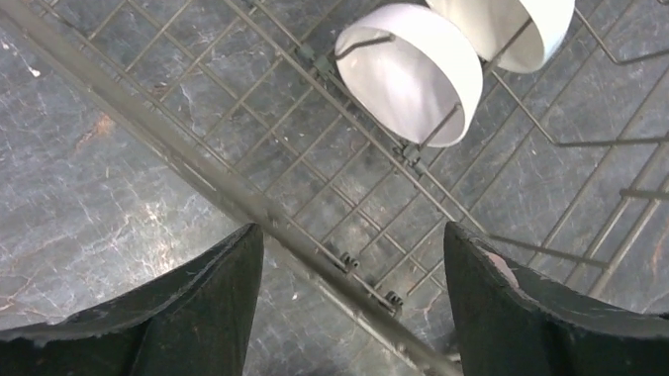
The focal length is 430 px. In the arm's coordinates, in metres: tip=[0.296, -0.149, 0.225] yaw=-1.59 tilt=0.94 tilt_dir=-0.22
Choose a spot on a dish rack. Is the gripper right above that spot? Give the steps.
Dish rack: pixel (258, 172)
Where the gripper would land: (283, 205)
Gap right in the picture ≈ -0.020 m
Gap up in the picture ≈ 0.028 m
Picture right, in the arm's axes = (cos(yaw), sin(yaw)) = (cos(-1.59), sin(-1.59)) = (-0.019, -1.000)
Picture up, in the arm's axes = (-sin(yaw), cos(yaw)) = (1.000, -0.019)
Move = gap right × picture right + gap up × picture up = -0.020 × (-0.019, -1.000) + 0.028 × (1.000, -0.019) = (0.028, 0.019) m
Target = tip + move = (0.296, -0.149) + (0.028, 0.019) = (0.324, -0.130) m
Length of the move = √(0.028² + 0.019²) = 0.034 m
Lined up (within 0.02 m)? 0.034 ≥ 0.02, so no
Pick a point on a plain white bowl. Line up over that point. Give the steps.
Plain white bowl: pixel (413, 75)
Where the gripper would land: (283, 205)
Gap right in the picture ≈ 0.093 m
Gap up in the picture ≈ 0.101 m
Picture right, in the arm's axes = (cos(yaw), sin(yaw)) = (cos(-1.59), sin(-1.59)) = (-0.019, -1.000)
Picture up, in the arm's axes = (-sin(yaw), cos(yaw)) = (1.000, -0.019)
Move = gap right × picture right + gap up × picture up = 0.093 × (-0.019, -1.000) + 0.101 × (1.000, -0.019) = (0.099, -0.095) m
Target = tip + move = (0.296, -0.149) + (0.099, -0.095) = (0.395, -0.244) m
Length of the move = √(0.099² + (-0.095)²) = 0.137 m
Lined up before moving (within 0.02 m)? 0.137 ≥ 0.02, so no
